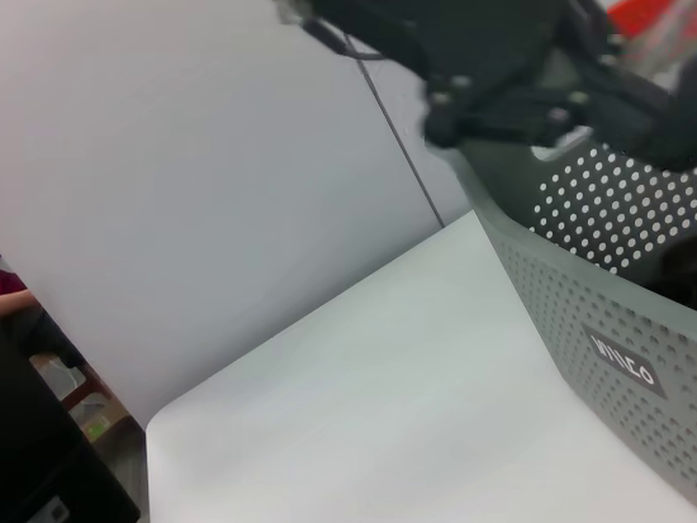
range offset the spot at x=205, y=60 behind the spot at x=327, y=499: 18.9 cm.
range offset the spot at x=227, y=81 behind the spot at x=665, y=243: 18.1 cm.
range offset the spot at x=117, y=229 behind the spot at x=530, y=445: 27.3 cm.
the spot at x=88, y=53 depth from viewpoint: 68.8 cm.
